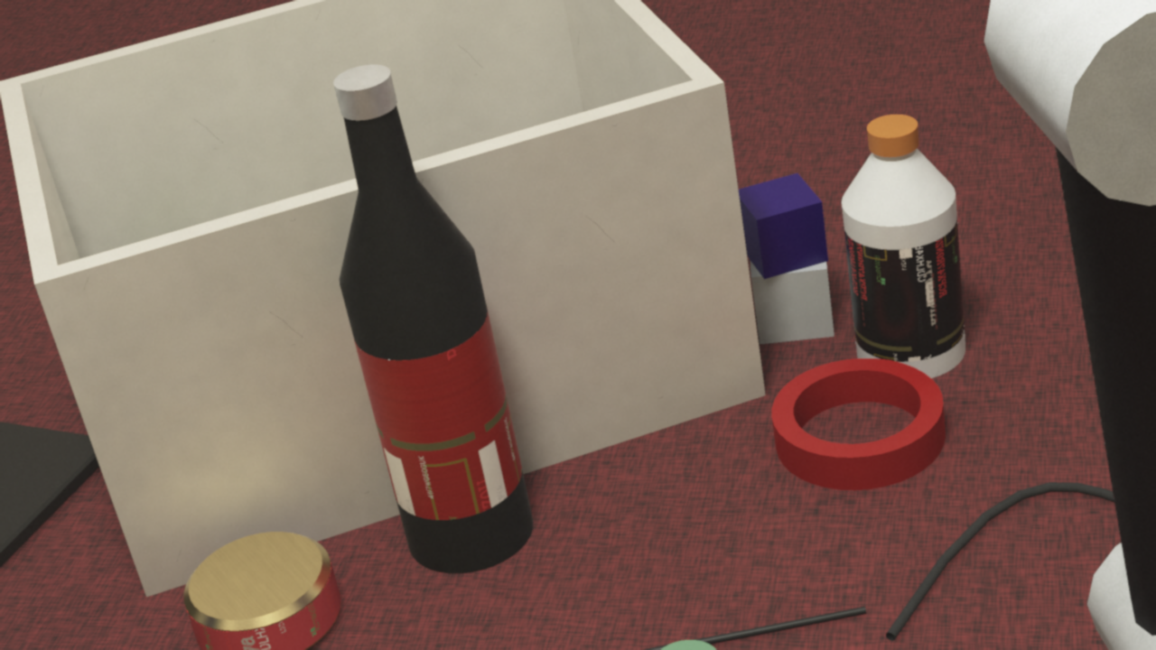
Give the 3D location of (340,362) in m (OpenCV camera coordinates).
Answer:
(-0.137, 0.022, 1.140)

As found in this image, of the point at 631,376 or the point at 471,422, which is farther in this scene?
the point at 631,376

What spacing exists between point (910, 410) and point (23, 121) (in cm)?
58.4

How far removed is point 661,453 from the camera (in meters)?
1.21

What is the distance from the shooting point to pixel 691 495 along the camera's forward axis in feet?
3.85

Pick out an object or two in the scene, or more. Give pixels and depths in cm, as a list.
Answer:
- cube (783, 226): 125.0 cm
- bottle (426, 349): 106.3 cm

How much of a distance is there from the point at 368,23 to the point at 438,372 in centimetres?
37.3

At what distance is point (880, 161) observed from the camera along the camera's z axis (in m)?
1.18

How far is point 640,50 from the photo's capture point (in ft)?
4.04

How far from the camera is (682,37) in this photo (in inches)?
67.96

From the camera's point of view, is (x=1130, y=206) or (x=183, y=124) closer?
(x=1130, y=206)

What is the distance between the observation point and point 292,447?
45.52 inches

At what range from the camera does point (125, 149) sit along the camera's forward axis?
1.34m

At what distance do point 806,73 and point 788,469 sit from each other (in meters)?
0.54

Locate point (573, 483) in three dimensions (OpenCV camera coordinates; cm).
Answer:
(-0.3, 9.7, 120.1)

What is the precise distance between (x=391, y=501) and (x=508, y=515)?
9.3 centimetres

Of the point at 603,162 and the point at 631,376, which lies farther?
the point at 631,376

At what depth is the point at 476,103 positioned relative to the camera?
1.41 meters
